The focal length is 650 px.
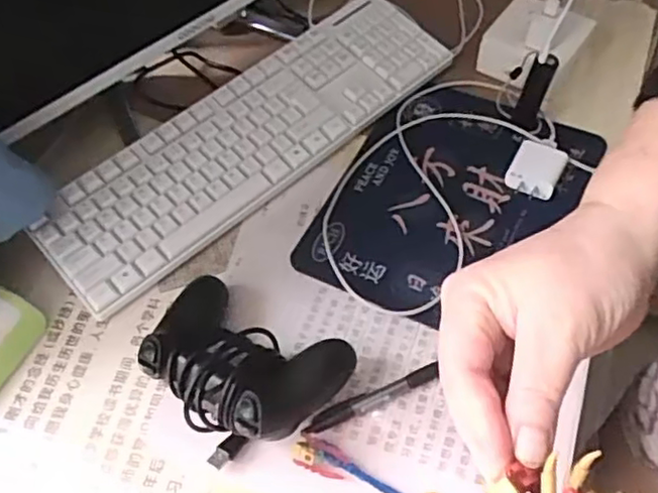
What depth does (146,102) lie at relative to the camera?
0.654 meters

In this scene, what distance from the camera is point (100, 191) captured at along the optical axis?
1.861 feet

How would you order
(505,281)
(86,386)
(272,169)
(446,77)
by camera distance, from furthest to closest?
(446,77) > (272,169) > (86,386) > (505,281)

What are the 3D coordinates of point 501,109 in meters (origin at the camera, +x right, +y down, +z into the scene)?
(0.169, -0.135, 0.641)

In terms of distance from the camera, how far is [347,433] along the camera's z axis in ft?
1.543

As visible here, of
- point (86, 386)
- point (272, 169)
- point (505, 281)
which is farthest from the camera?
point (272, 169)

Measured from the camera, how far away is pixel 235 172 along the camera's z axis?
22.93 inches

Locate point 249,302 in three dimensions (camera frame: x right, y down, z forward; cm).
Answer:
(-6.5, 4.7, 53.6)

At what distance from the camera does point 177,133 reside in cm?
59.7

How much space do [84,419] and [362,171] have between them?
1.035 feet

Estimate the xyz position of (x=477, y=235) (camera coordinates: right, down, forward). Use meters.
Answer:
(0.128, -0.010, 0.562)

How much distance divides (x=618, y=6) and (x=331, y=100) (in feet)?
1.119

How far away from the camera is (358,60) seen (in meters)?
0.637

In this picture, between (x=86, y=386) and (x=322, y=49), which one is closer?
(x=86, y=386)

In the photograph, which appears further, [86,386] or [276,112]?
[276,112]

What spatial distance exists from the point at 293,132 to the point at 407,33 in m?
0.164

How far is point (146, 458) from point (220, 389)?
9.1 cm

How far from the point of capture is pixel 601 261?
0.281 m

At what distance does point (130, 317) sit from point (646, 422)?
0.451m

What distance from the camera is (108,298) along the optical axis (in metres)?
0.525

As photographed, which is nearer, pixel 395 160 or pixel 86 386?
pixel 86 386

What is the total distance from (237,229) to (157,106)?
0.175m

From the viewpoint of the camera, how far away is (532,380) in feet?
0.881
